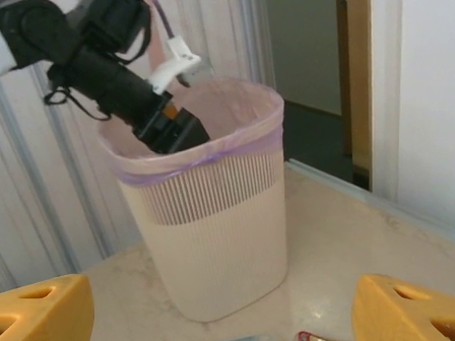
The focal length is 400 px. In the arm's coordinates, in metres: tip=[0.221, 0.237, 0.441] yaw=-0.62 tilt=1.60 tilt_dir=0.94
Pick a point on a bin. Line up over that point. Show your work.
Bin: pixel (222, 232)
Going straight down, the gripper lands: below the image
Offset right in the image ≈ -0.043 m
Offset up in the image ≈ 0.367 m
Image right, in the arm's axes = (cos(yaw), sin(yaw)) = (cos(-0.62), sin(-0.62)) = (0.814, -0.581)
Image up, in the arm's axes = (-sin(yaw), cos(yaw)) = (0.581, 0.814)
Move = offset right × image right + offset up × image up = -0.043 × (0.814, -0.581) + 0.367 × (0.581, 0.814) = (0.178, 0.324) m
Target = tip + move = (0.221, 0.237) + (0.178, 0.324) = (0.399, 0.561) m
Distance to move = √(0.178² + 0.324²) = 0.370 m
Lined up before the move (within 0.02 m)? 0.370 ≥ 0.02, so no
